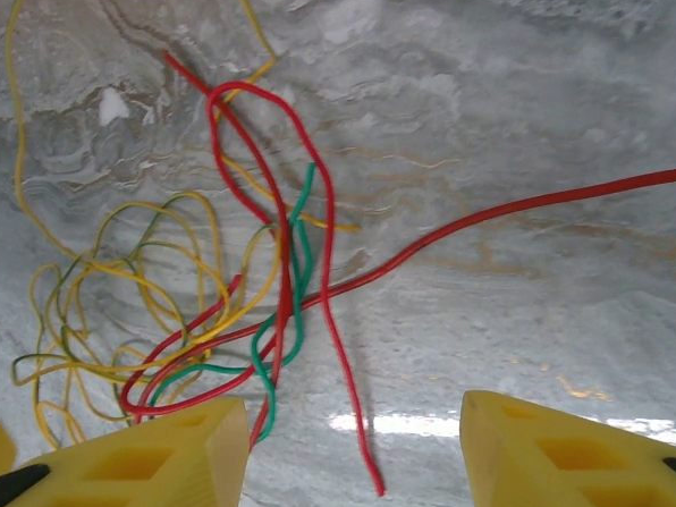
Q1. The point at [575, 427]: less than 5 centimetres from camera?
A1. no

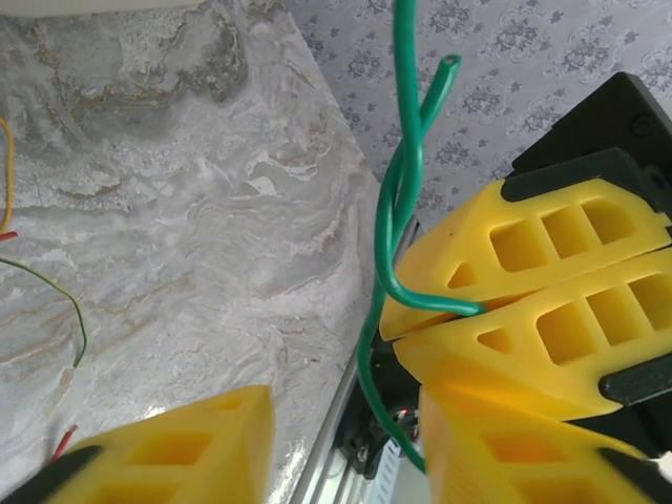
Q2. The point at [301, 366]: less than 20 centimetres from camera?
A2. no

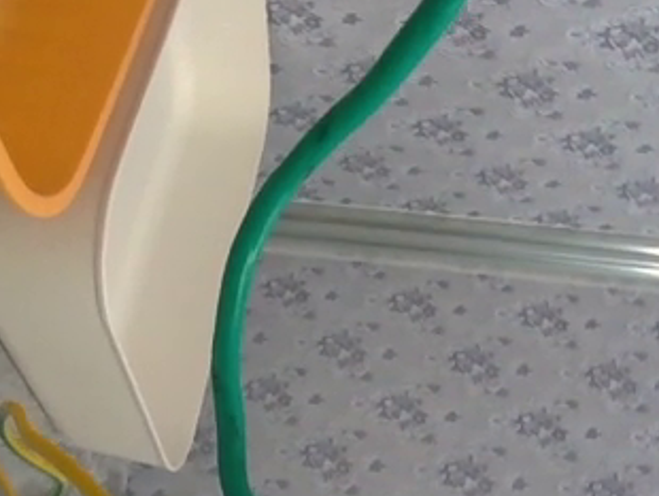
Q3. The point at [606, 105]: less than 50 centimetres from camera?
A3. no

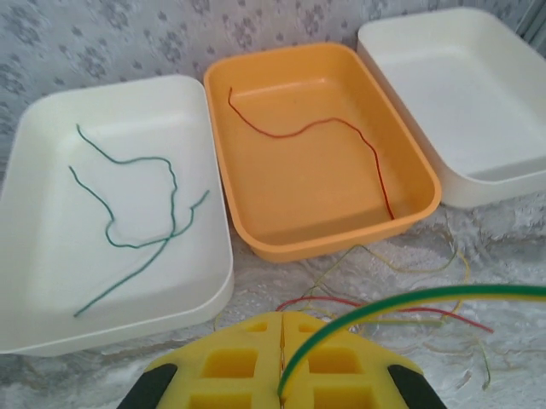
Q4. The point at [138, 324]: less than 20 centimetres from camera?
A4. no

